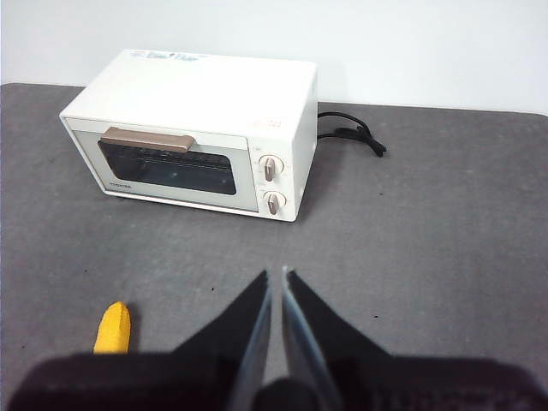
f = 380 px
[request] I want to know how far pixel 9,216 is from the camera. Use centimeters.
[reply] 72
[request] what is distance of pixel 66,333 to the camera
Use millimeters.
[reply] 562
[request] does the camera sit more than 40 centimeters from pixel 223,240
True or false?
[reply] True
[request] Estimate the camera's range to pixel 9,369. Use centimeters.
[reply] 53
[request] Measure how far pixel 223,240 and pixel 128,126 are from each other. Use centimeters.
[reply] 24
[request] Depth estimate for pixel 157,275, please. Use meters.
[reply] 0.62
